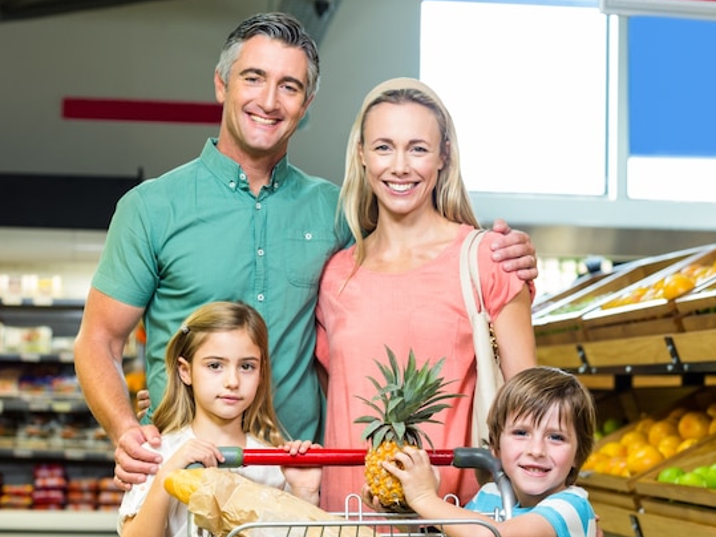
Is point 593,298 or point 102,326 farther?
point 593,298

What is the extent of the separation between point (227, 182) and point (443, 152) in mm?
483

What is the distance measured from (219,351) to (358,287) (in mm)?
348

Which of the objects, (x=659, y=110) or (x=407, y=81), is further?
(x=659, y=110)

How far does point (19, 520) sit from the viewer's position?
794 cm

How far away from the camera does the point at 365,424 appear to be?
234 cm

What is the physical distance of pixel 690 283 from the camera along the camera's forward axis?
405 cm

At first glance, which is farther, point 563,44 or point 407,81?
point 563,44

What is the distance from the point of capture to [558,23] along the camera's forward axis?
10657mm

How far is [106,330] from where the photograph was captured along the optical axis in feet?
7.93

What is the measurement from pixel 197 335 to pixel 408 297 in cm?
44

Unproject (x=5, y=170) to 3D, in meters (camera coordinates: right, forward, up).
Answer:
(-2.94, 9.58, 0.81)

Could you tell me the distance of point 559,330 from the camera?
4.90 metres

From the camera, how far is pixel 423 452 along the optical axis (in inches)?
73.2

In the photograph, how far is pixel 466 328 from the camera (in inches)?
92.8

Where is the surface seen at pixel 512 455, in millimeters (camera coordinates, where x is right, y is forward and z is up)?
(277, 2072, -335)

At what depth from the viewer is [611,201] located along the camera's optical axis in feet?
33.2

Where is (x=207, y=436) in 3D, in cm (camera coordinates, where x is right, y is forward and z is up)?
(-30, 232, -34)

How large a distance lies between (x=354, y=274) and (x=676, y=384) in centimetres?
248

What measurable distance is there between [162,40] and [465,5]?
2.79 meters

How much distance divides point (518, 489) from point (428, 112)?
0.81 metres

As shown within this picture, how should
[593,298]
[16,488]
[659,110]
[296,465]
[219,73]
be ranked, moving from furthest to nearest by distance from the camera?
[659,110] > [16,488] > [593,298] > [219,73] > [296,465]

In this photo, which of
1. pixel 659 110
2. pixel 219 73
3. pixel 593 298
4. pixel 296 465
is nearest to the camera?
pixel 296 465
